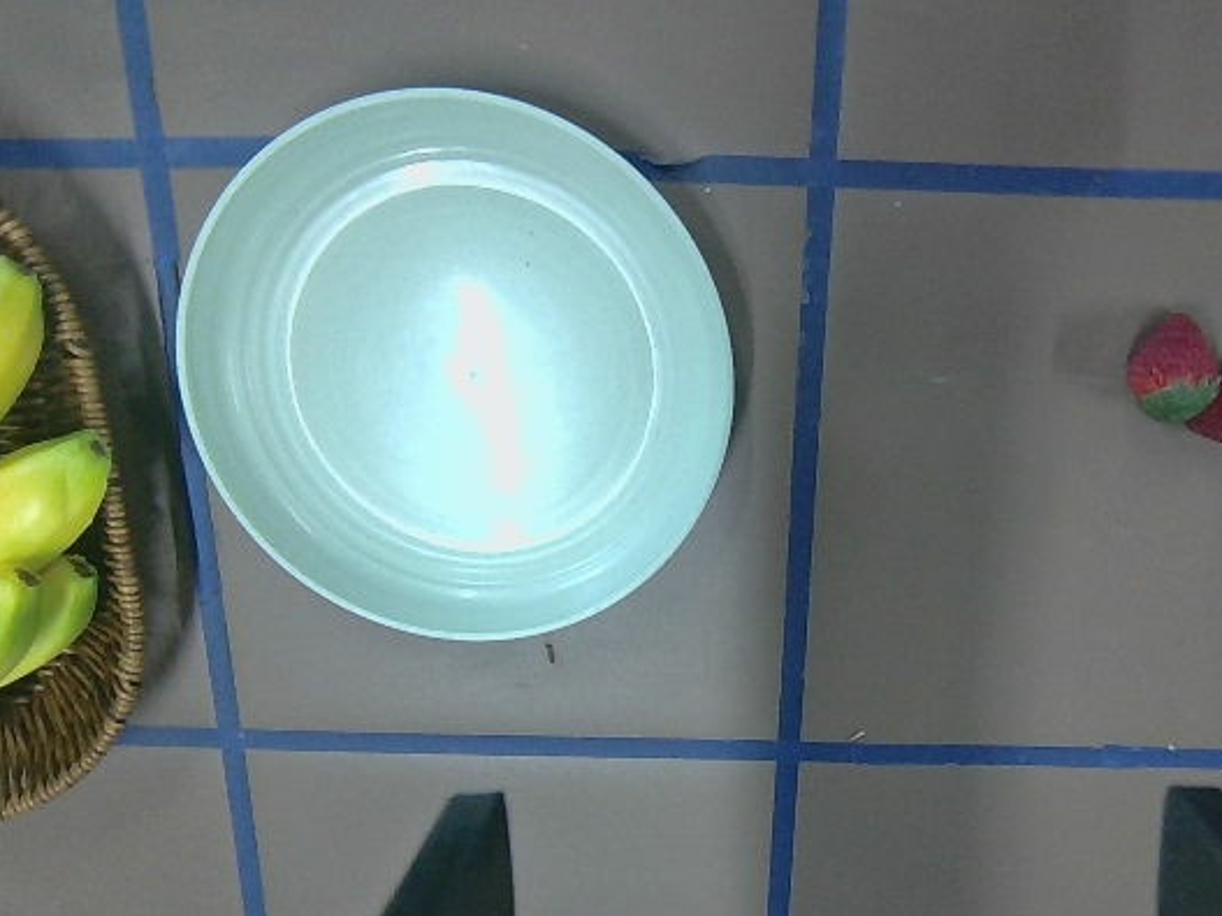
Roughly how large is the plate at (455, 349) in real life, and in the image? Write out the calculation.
True size ≈ 19.5 cm
Edge pixels: (251, 161), (658, 567)
Size in pixels = √((658 - 251)² + (567 - 161)²) = 575 px
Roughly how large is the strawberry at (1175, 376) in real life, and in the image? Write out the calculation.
True size ≈ 3.4 cm
Edge pixels: (1148, 335), (1200, 412)
Size in pixels = √((1200 - 1148)² + (412 - 335)²) = 93 px
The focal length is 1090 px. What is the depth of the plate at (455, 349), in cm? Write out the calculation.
Distance from the camera = focal length · true size / size in pixels = 1090 · 19.5 / 575 = 37.0 cm
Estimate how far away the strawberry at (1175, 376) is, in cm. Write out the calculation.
Distance from the camera = focal length · true size / size in pixels = 1090 · 3.4 / 93 = 39.8 cm
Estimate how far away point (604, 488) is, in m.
0.417
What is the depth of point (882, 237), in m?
0.396
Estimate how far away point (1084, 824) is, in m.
0.485
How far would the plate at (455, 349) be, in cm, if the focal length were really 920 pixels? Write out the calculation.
Distance from the camera = focal length · true size / size in pixels = 920 · 19.5 / 575 = 31.2 cm
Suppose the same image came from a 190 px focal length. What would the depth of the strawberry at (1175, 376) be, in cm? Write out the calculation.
Distance from the camera = focal length · true size / size in pixels = 190 · 3.4 / 93 = 6.9 cm
